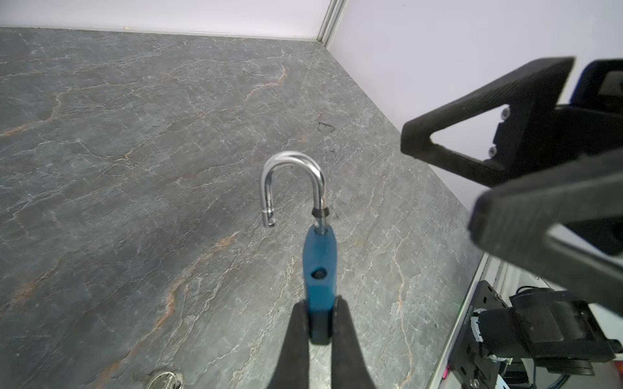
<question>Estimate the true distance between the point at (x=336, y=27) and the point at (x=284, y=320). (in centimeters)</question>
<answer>75.9 cm.</answer>
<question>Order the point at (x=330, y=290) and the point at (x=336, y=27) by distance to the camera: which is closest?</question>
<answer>The point at (x=330, y=290).</answer>
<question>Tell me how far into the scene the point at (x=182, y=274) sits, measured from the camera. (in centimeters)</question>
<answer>24.5 cm.</answer>
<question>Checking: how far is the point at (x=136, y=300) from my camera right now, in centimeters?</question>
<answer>21.9 cm.</answer>
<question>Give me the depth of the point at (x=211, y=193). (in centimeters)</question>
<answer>30.4 cm.</answer>
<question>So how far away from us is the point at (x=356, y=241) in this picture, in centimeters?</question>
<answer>36.2 cm.</answer>
